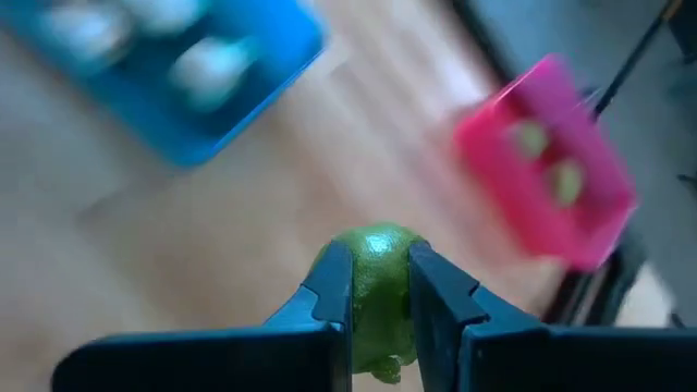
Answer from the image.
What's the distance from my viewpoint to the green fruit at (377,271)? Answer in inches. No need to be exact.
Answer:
Estimated at 4 inches.
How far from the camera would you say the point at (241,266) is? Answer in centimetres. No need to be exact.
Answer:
It's 25 centimetres away.
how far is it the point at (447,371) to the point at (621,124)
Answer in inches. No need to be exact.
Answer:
Estimated: 111 inches.
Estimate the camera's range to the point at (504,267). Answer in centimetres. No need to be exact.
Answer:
The point at (504,267) sits about 36 centimetres away.
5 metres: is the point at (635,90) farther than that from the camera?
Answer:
No.
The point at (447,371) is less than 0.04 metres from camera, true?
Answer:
No.
